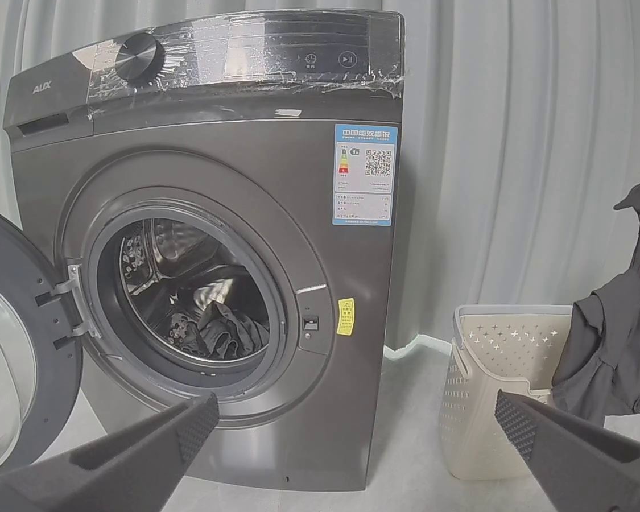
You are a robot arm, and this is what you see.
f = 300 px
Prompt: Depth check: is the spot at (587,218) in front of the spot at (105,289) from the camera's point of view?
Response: no

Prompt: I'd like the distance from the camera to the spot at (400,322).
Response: 993 mm

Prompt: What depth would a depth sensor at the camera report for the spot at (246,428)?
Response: 476 mm

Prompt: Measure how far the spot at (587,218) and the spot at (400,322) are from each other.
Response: 816 mm

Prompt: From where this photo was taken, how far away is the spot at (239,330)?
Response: 605 mm

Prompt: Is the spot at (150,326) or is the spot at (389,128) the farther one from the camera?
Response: the spot at (150,326)

